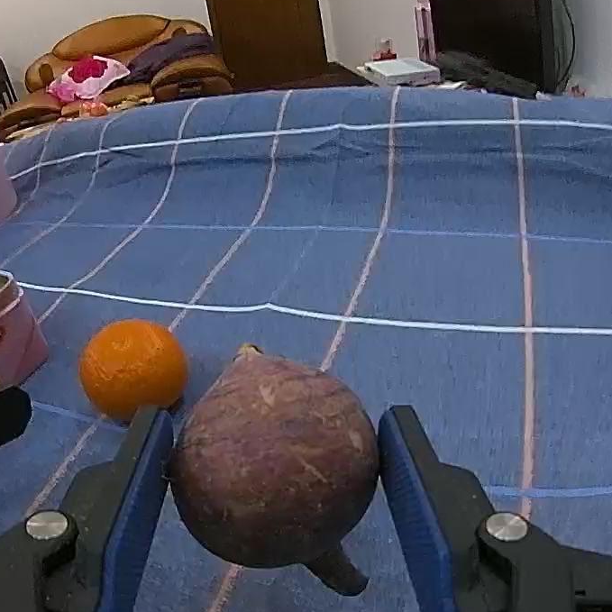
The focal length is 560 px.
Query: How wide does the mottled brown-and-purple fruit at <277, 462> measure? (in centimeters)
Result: Approx. 4.1 cm
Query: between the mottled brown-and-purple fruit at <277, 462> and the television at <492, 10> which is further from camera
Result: The television
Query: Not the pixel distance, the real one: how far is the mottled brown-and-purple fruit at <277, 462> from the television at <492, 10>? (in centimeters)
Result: Approx. 182.4 cm
